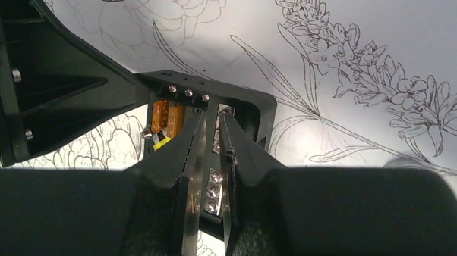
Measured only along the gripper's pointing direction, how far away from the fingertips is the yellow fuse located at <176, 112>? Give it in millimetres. ~24 mm
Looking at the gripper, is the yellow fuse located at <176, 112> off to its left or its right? Left
